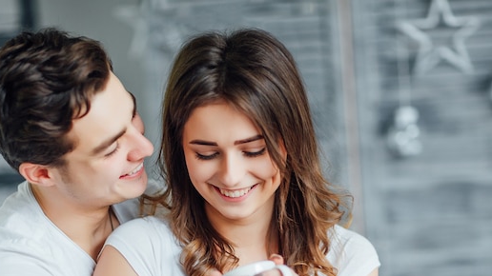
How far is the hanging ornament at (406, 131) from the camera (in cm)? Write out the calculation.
Edge pixels: (404, 105), (404, 156)
Real size ≈ 20.1 cm
Size in the image = 156 − 105 = 51 px
Focal length ≈ 740 px
Distance from the camera = focal length × real size / size in the image = 740 × 20.1 / 51 = 291.6 cm
